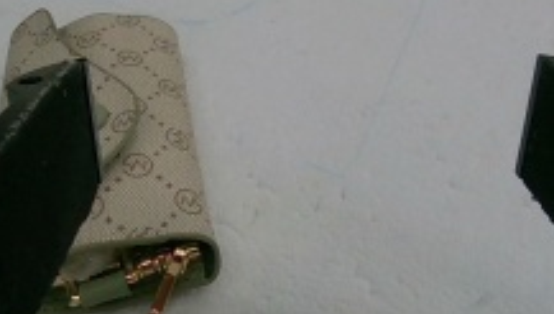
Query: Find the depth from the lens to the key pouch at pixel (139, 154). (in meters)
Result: 0.160 meters
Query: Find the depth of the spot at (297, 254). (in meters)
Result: 0.171 meters
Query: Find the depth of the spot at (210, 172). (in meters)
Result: 0.189 meters
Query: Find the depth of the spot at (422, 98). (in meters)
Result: 0.218 meters
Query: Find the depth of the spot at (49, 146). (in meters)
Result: 0.085 meters
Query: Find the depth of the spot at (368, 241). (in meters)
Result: 0.175 meters
